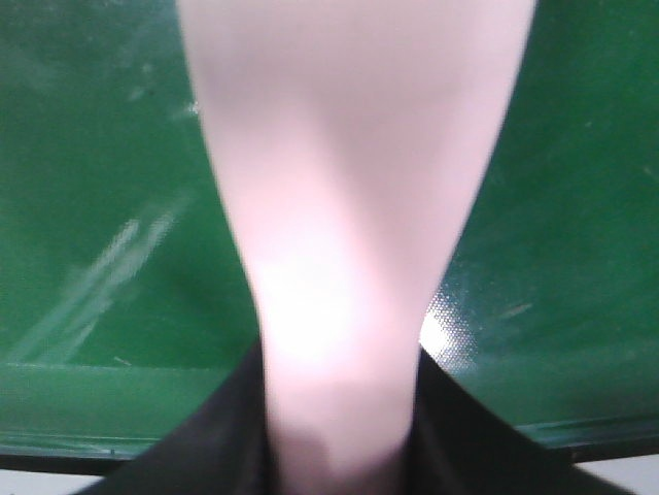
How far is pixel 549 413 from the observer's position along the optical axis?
0.597ft

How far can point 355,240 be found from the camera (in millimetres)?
79

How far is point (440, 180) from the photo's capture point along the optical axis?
3.75 inches

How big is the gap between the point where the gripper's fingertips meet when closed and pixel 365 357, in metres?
0.042

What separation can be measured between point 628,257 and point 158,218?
0.451 feet

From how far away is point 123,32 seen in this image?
0.122 m

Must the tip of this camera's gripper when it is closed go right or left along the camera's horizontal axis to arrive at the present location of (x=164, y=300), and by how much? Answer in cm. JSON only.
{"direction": "left", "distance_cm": 5.2}

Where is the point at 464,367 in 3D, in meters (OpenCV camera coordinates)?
(0.046, 0.046, 0.172)

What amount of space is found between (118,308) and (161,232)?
1.30 inches

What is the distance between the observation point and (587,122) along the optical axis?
131 millimetres

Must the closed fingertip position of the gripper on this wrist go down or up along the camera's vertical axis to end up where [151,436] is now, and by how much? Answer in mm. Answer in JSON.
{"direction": "down", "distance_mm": 46}

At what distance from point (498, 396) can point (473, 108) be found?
0.113 metres

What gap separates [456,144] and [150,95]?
0.077m

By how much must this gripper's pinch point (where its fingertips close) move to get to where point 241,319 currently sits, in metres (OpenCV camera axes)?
(-0.028, -0.001, 0.044)

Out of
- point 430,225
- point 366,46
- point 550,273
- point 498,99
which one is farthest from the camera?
point 550,273

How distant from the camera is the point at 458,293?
0.515 feet

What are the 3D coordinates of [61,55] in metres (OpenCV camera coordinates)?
(-0.065, -0.043, 0.125)

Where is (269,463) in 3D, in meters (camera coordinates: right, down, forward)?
(-0.011, 0.041, 0.090)

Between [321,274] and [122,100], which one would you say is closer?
[321,274]

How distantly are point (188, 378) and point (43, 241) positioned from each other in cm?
6.5

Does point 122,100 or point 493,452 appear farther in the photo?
point 122,100

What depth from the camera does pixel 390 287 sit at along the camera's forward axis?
0.080 metres

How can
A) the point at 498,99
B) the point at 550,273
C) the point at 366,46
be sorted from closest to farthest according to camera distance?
the point at 366,46 → the point at 498,99 → the point at 550,273

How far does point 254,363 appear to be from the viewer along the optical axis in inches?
4.30

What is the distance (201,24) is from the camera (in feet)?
0.383

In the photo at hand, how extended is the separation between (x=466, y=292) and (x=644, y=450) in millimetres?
89

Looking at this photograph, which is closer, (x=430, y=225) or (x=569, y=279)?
(x=430, y=225)
